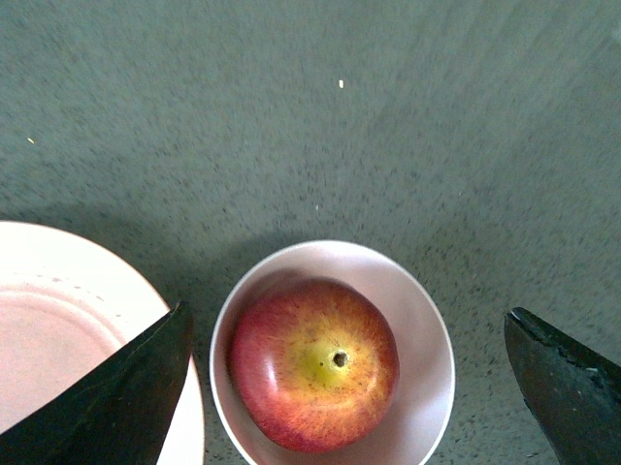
Which direction, right or left, would a robot push the plate at (74, 302) to get it to the bowl at (406, 436)?
=> Right.
For the plate at (74, 302), the stationary target, which direction must the apple be moved horizontally in the image?
=> Left.
In terms of width, is the apple larger than 1 inch? Write 1 for yes and 0 for no.
=> 1
To head to the bowl at (406, 436), should the plate at (74, 302) move down or up in the image?
=> Down.
In the image, does the apple appear up or down from the bowl at (406, 436)?
=> Up.
